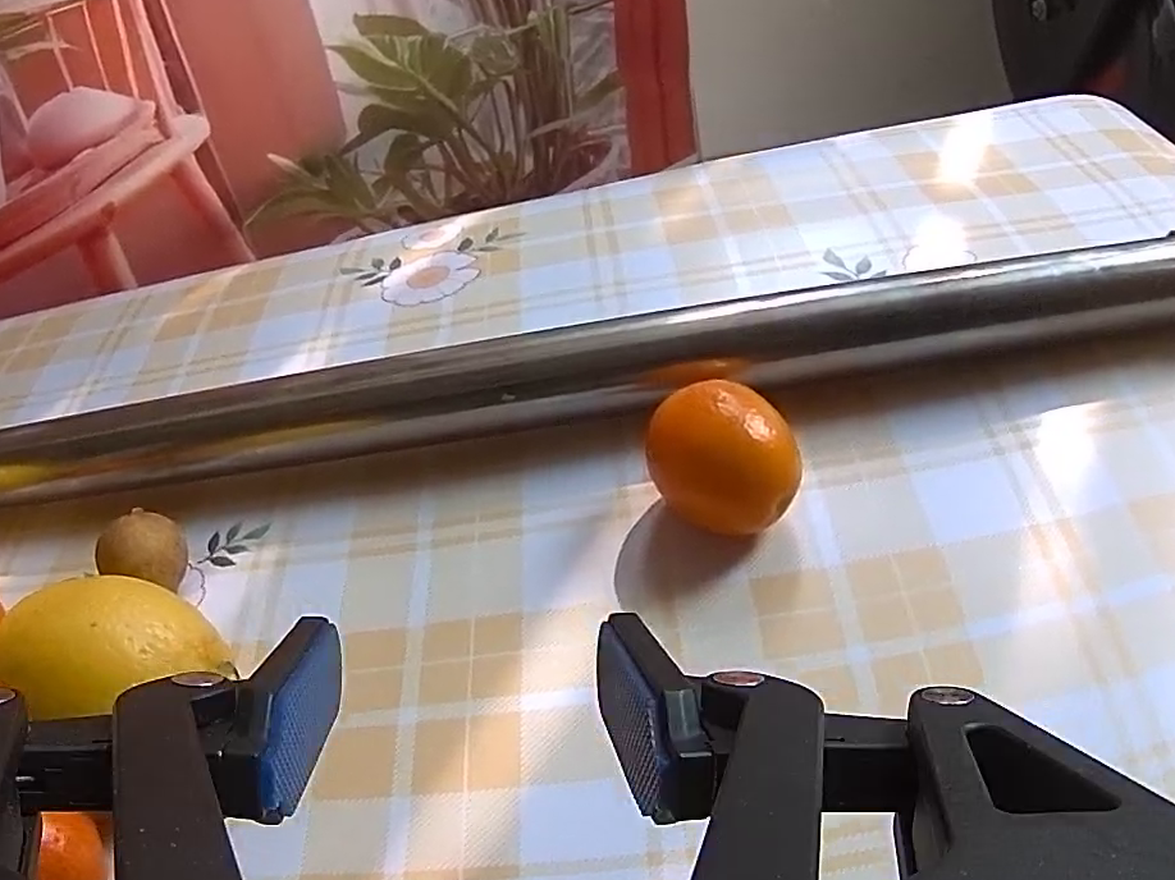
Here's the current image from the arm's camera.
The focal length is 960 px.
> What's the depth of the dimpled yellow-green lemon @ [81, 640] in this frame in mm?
It's about 192 mm away.
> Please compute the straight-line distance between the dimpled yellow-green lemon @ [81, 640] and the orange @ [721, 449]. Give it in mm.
roughly 153 mm
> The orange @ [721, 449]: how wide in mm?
Approximately 40 mm.
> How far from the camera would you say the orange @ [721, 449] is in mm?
It's 223 mm away.
